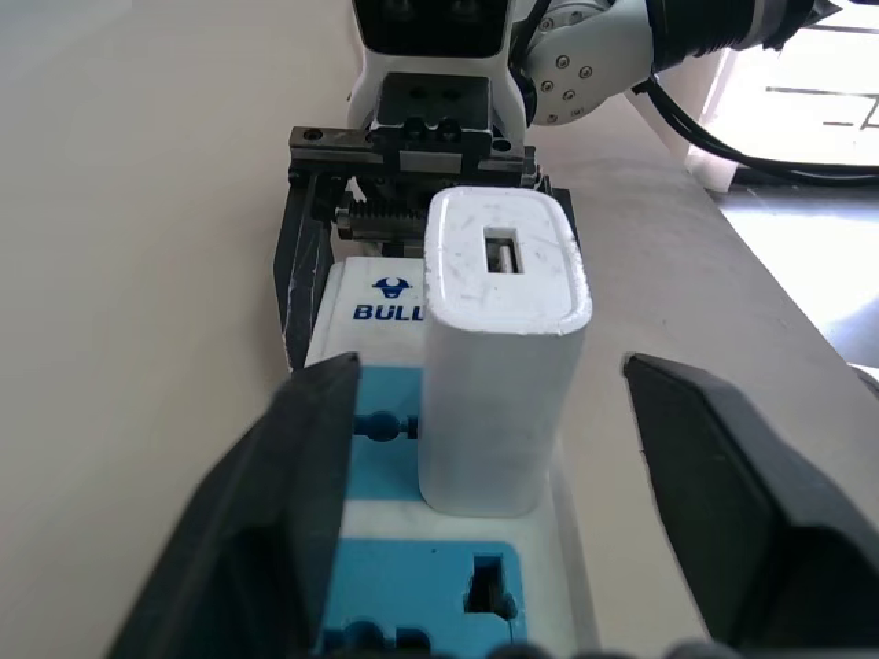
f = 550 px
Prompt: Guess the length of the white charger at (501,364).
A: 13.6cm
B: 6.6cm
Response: B

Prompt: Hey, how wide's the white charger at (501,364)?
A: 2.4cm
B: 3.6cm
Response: A

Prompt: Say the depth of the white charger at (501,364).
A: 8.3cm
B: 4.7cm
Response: A

